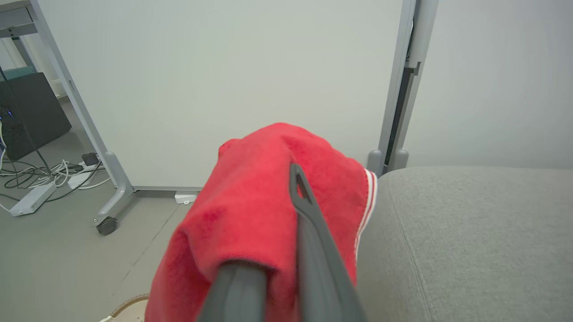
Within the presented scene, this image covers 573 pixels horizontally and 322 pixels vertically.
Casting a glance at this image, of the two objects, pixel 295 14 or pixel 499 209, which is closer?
pixel 499 209

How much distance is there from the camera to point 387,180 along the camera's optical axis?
42.1 cm

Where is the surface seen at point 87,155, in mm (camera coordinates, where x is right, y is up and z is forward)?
(-1066, 25, 1149)

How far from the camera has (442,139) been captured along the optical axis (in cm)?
63.9

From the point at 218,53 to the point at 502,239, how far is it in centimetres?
66.6

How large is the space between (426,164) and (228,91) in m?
0.66

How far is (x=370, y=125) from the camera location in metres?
0.64

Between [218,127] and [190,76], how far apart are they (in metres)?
0.17

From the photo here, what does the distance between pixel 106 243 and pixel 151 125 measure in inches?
17.25

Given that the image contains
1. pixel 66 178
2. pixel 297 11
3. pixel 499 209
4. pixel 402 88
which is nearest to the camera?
pixel 499 209

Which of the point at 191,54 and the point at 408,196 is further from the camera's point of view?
the point at 191,54

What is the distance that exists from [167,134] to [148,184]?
0.28m

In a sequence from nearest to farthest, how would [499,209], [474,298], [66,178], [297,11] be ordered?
1. [474,298]
2. [499,209]
3. [297,11]
4. [66,178]

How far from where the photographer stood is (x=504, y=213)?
0.931ft

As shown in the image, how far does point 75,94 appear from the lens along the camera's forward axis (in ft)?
2.23

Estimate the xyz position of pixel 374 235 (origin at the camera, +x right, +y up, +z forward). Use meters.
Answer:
(0.150, -0.126, 0.362)

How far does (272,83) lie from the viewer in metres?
0.60

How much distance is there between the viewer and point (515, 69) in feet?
1.66

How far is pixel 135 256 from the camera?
0.68 metres

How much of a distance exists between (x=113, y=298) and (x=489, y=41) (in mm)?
1160

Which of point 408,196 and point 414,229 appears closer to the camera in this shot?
point 414,229

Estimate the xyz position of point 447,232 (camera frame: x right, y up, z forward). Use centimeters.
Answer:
(21.4, -9.6, 28.0)

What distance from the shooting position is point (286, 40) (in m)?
0.54
